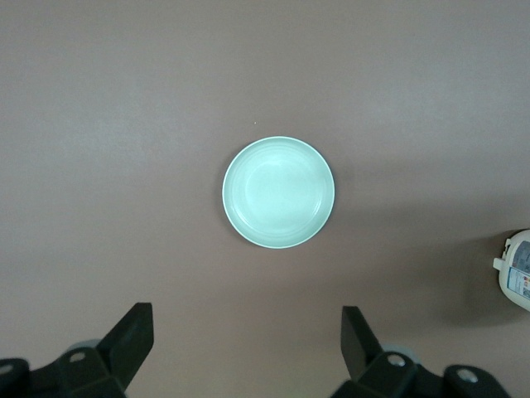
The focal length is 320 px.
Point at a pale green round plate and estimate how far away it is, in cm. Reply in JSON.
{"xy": [278, 186], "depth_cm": 53.8}
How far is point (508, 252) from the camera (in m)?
0.54
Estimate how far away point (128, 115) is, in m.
0.52
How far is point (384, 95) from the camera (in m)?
0.51
